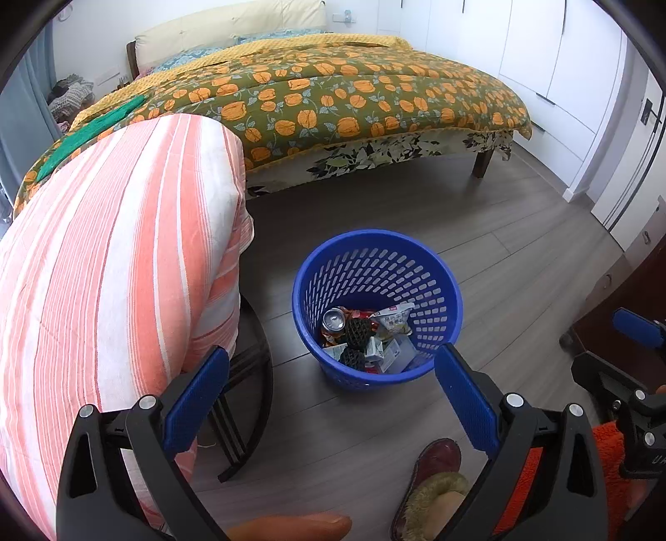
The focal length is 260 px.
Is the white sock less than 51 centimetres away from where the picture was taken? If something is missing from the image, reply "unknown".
unknown
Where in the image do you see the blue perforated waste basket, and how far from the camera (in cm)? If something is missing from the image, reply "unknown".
441,291, 40.3 centimetres
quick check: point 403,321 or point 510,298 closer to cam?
Point 403,321.
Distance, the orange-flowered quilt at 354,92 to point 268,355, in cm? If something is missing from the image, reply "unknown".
63.4 centimetres.
